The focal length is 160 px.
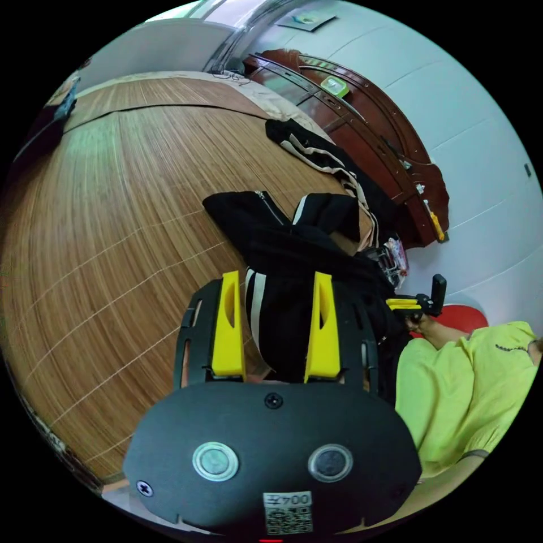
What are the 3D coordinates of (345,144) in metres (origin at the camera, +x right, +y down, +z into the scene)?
(0.484, -0.895, 0.787)

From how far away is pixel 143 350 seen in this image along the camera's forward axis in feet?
0.432

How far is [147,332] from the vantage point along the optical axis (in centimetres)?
14.1

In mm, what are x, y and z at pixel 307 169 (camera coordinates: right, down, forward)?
(122, -391, 496)

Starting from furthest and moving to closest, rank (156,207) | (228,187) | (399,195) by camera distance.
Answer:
(399,195)
(228,187)
(156,207)

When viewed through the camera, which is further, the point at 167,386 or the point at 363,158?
the point at 363,158

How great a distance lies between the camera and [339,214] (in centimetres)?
32.7

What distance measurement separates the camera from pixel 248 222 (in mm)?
237

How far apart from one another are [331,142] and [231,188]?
3.114 feet

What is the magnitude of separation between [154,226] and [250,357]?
0.755 ft

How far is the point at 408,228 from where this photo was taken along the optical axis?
812 millimetres

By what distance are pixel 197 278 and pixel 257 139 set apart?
49.8 centimetres

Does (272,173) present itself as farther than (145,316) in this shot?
Yes

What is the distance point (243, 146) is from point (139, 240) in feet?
1.238

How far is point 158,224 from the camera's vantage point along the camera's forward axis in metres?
0.185

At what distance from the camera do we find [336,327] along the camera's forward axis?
79 mm

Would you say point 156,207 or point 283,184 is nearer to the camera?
point 156,207

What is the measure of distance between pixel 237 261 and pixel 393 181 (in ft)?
3.699

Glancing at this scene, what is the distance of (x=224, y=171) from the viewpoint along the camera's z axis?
0.929ft

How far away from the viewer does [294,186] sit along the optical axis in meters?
0.399

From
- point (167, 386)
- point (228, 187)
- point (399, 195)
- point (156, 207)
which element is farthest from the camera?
point (399, 195)

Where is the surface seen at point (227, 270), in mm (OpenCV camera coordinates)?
(-68, -10, 224)

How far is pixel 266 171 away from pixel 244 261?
0.276 metres
